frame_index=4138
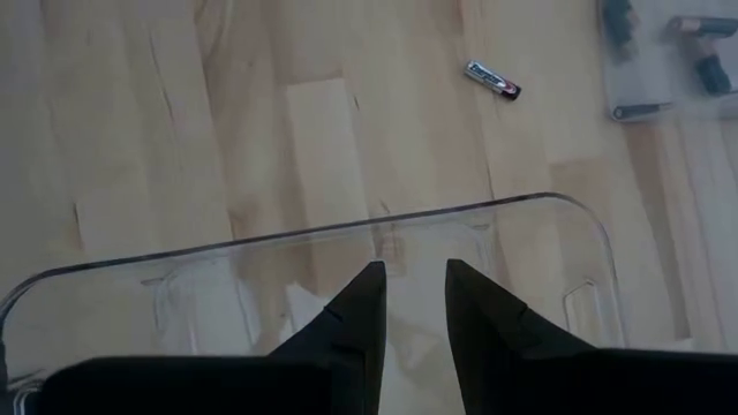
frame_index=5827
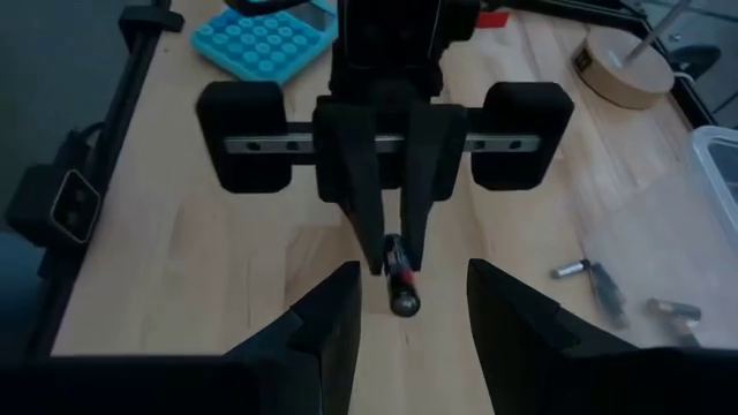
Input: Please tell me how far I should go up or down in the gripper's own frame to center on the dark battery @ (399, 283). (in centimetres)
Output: down: 0.7
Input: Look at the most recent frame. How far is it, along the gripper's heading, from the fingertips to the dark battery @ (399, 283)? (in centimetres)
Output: 0.7
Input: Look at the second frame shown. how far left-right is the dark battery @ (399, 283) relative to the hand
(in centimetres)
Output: left: 0.2
